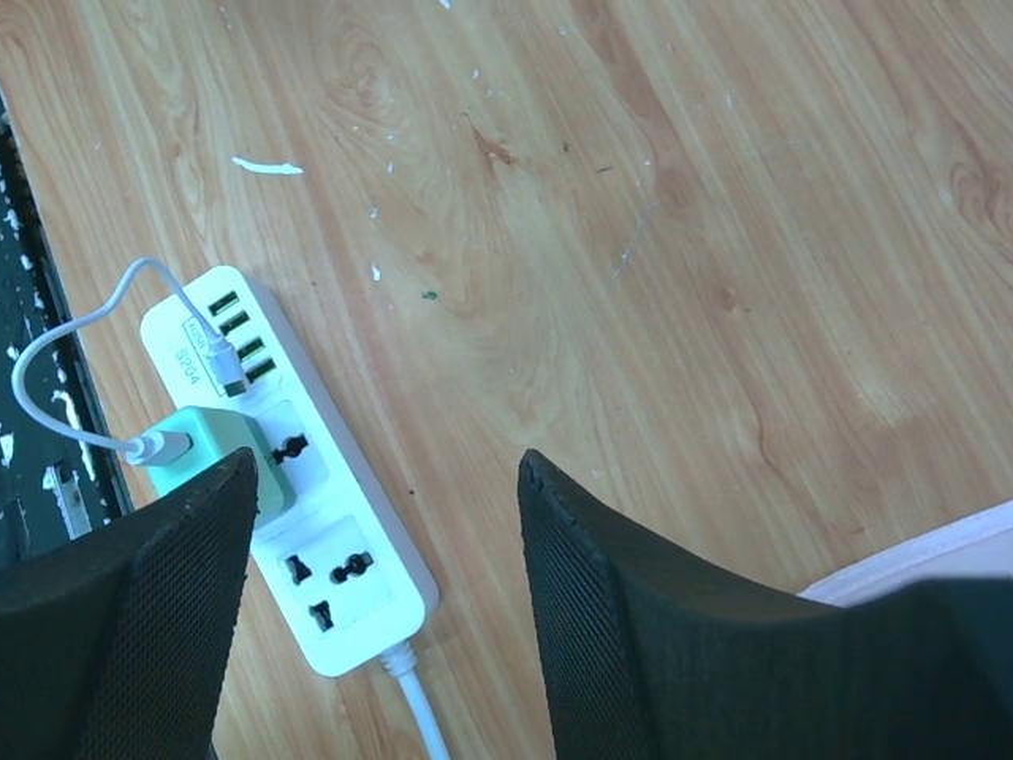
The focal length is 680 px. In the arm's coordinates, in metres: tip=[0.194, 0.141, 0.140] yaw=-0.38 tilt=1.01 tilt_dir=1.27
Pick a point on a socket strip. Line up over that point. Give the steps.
Socket strip: at (347, 578)
Spot straight below the gripper: (438, 468)
Error right in the picture ~ -0.030 m
Error up in the picture ~ -0.040 m
Picture right, in the arm's axes = (cos(yaw), sin(yaw)) = (cos(-0.38), sin(-0.38)) = (0.929, -0.371)
Picture up, in the arm's axes = (-sin(yaw), cos(yaw)) = (0.371, 0.929)
Move = error right * picture right + error up * picture up = -0.030 * (0.929, -0.371) + (-0.040) * (0.371, 0.929) = (-0.043, -0.026) m
Goal = tip + move = (0.194, 0.141) + (-0.043, -0.026) = (0.151, 0.115) m
Distance to move = sqrt((-0.043)**2 + (-0.026)**2) = 0.050 m
Lined up before moving (within 0.02 m)? 0.050 >= 0.02, so no
